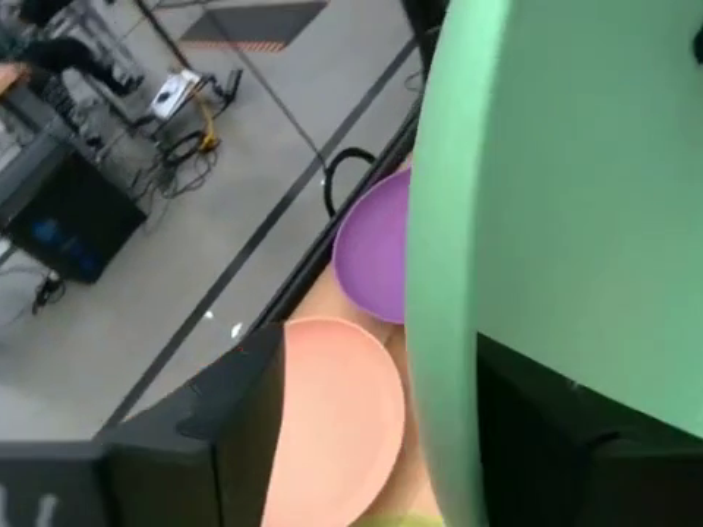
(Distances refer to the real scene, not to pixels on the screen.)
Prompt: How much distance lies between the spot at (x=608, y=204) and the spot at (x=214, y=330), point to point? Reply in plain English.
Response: 192.5 centimeters or so.

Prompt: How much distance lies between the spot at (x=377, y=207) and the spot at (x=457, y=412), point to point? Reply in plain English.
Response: 45.1 centimeters or so.

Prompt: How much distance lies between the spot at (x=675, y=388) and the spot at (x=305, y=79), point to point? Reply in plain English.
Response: 299.5 centimeters or so.

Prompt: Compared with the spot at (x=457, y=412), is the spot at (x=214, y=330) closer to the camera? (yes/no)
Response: no

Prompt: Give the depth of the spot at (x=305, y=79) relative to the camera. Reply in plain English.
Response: About 289.8 centimeters.

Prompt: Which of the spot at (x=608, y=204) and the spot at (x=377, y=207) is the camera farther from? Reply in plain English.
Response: The spot at (x=377, y=207), I'd say.

